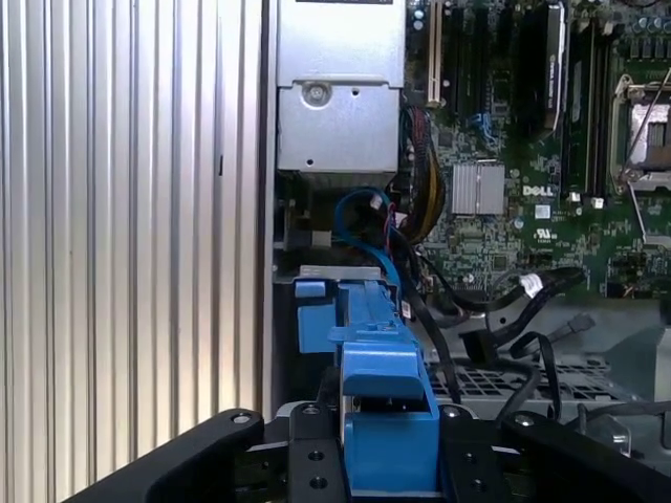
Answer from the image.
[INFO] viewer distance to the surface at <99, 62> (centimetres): 38.1
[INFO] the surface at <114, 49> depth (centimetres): 38.0
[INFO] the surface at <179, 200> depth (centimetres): 38.4
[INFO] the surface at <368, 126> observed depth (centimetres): 21.4
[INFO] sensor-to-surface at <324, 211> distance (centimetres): 29.7
